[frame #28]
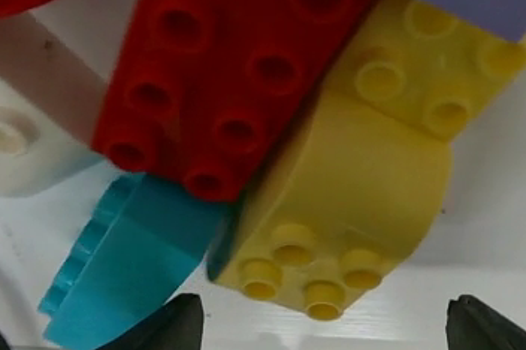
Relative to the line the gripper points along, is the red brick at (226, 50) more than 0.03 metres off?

Yes

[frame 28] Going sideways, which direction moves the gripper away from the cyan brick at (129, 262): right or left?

Right

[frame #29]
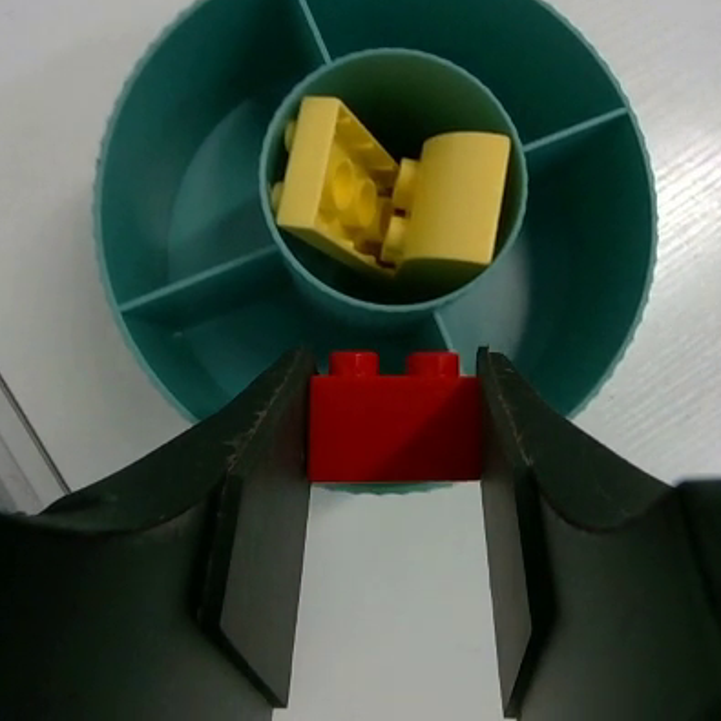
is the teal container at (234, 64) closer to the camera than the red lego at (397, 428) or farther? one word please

Farther

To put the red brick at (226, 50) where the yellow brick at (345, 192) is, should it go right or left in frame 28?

Right

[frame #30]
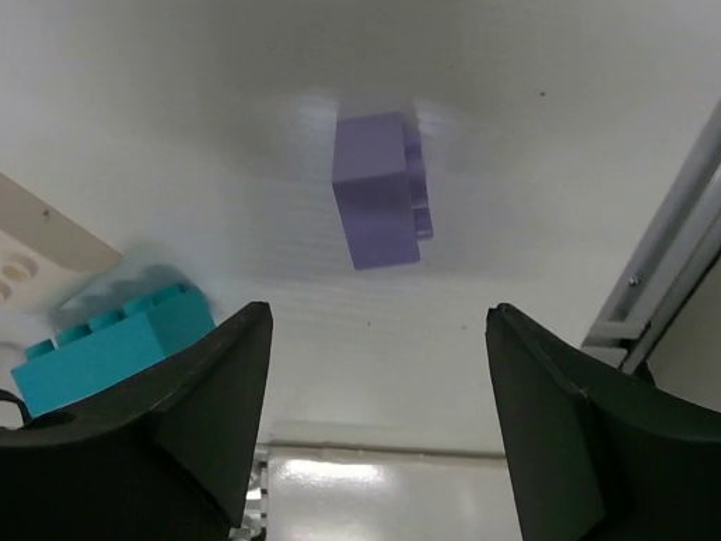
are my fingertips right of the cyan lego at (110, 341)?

Yes

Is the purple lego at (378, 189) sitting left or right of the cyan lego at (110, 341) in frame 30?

Right

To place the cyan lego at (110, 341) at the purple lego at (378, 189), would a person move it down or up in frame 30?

Up

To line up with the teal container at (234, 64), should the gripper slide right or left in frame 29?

Left

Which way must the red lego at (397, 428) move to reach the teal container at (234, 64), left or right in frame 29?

Left

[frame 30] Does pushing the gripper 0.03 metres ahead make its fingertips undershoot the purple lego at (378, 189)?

No

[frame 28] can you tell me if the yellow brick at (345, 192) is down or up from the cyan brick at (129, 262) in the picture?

Up

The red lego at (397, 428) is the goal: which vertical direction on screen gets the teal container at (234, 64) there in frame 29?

Down

